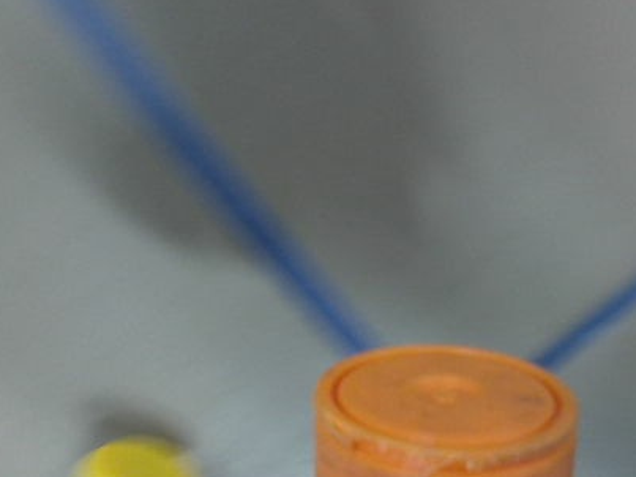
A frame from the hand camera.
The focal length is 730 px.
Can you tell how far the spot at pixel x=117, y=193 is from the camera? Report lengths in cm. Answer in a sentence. The z-distance from the camera to the spot at pixel x=117, y=193 is 26.2 cm.
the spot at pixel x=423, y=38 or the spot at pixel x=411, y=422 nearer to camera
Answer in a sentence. For the spot at pixel x=423, y=38 versus the spot at pixel x=411, y=422, closer to the camera is the spot at pixel x=411, y=422.
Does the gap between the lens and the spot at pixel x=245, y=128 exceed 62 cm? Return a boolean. false
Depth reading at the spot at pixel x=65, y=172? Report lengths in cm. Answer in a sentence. From where the picture was taken, the spot at pixel x=65, y=172 is about 25.8 cm away.
